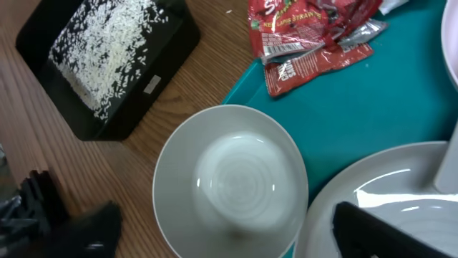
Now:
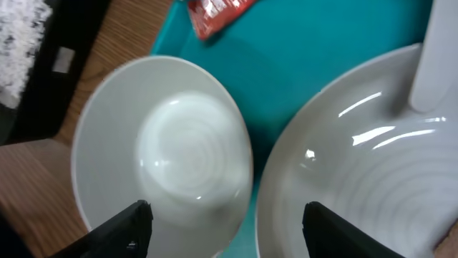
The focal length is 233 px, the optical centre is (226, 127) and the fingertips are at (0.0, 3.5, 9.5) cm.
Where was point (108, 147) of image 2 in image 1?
[179, 162]
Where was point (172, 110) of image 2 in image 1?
[234, 143]
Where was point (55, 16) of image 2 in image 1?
[160, 52]
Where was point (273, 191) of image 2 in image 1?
[309, 231]
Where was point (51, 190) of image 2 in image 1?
[110, 185]
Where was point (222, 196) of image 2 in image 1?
[261, 224]
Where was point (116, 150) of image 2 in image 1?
[183, 166]
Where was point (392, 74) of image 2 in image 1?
[422, 158]
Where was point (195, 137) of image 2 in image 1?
[250, 169]
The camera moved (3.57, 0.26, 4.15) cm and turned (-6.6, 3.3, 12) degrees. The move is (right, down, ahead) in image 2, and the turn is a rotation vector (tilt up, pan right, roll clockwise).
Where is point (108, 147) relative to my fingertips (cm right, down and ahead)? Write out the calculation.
Match in image 1: (179, 162)
Lens distortion: small
With the camera's turn undone = (179, 162) rotated by (6.6, -3.3, -12) degrees = (171, 146)
Shift in x = 171 - 108 = 63 px
Pixels from centre = 171 - 226 = -55 px
Depth = (focal length × move right - pixels from centre × move ahead) / shift = (233 × 3.57 - (-55) × 4.15) / 63 = (831.81 - (-228.25)) / 63 = 1060.06 / 63 = 16.8 cm
Right of the camera = (x - centre x) × depth / focal length = (108 - 226) × 16.8 / 233 = -8.5 cm
Down from the camera = (y - centre y) × depth / focal length = (147 - 127) × 16.8 / 233 = 1.4 cm
Offset = (right, down, depth) - fingertips = (-8.5, 1.4, 16.8) - (0.0, 3.5, 9.5) = (-8.5, -2.1, 7.3) cm
Between the fingers? no
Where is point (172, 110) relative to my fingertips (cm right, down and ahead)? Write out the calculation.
Match in image 1: (234, 143)
Lens distortion: small
With the camera's turn undone = (234, 143) rotated by (6.6, -3.3, -12) degrees = (221, 116)
Shift in x = 221 - 172 = 49 px
Pixels from centre = 221 - 226 = -5 px
Depth = (focal length × move right - pixels from centre × move ahead) / shift = (233 × 3.57 - (-5) × 4.15) / 49 = (831.81 - (-20.75)) / 49 = 852.56 / 49 = 17.4 cm
Right of the camera = (x - centre x) × depth / focal length = (172 - 226) × 17.4 / 233 = -4.0 cm
Down from the camera = (y - centre y) × depth / focal length = (110 - 127) × 17.4 / 233 = -1.3 cm
Offset = (right, down, depth) - fingertips = (-4.0, -1.3, 17.4) - (0.0, 3.5, 9.5) = (-4.0, -4.8, 7.9) cm
Between the fingers? no
